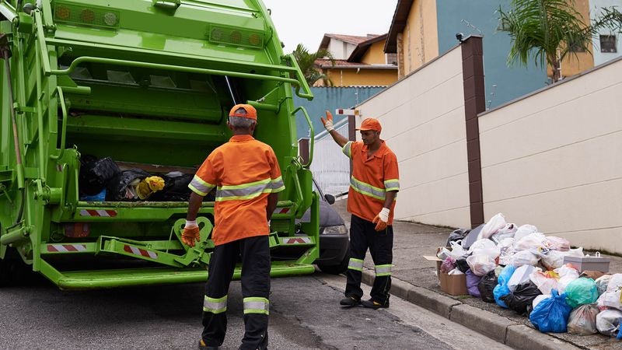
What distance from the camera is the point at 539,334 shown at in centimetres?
439

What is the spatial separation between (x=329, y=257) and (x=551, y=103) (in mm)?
3434

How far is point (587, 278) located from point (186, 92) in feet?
13.5

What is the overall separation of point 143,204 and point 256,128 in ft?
5.38

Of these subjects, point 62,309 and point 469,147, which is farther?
point 469,147

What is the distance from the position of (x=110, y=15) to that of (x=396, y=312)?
3480mm

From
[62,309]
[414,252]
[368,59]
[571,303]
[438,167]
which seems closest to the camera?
[571,303]

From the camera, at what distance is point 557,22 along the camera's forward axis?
9.60m

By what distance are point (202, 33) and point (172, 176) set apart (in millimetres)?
1326

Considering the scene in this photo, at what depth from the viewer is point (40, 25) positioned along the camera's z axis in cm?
493

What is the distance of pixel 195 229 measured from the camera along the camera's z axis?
169 inches

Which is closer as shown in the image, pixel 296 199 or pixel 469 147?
pixel 296 199

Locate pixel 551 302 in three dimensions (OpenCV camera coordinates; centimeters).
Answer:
(162, 86, 441)

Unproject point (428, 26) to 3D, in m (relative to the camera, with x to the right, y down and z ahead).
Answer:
(3.29, -4.19, 18.39)

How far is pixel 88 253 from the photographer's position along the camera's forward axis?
476cm

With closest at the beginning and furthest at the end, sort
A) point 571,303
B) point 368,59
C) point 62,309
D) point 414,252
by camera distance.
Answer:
point 571,303
point 62,309
point 414,252
point 368,59

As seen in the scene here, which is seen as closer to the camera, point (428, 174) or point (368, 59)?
point (428, 174)

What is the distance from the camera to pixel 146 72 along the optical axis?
6430 mm

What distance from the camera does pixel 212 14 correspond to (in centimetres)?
599

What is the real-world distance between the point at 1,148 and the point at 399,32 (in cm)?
1695

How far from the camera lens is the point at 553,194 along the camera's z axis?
26.2ft

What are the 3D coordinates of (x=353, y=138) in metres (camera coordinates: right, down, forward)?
(0.88, -0.77, 13.65)

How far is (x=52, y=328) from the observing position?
4.69 meters
